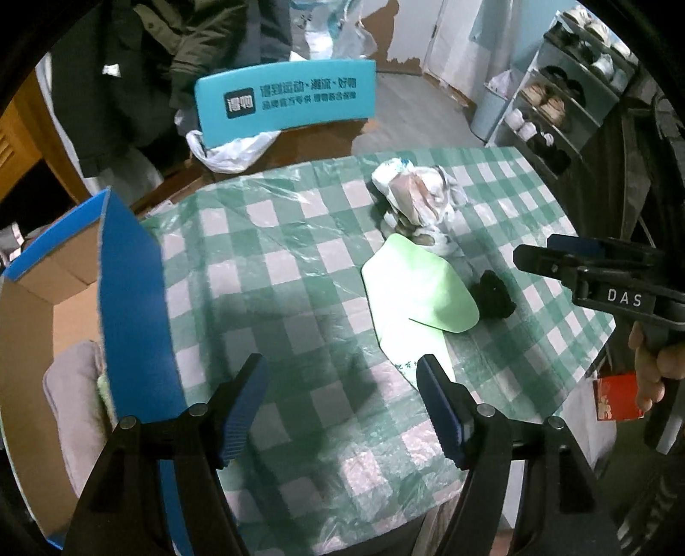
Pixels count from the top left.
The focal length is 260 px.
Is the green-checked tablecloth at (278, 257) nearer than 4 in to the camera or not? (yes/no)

no

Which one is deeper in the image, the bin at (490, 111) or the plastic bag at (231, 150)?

bin

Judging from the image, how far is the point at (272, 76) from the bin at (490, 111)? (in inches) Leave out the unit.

43.8

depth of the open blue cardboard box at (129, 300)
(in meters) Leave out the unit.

0.149

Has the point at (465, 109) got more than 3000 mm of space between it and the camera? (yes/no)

no

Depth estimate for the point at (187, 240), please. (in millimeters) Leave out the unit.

242

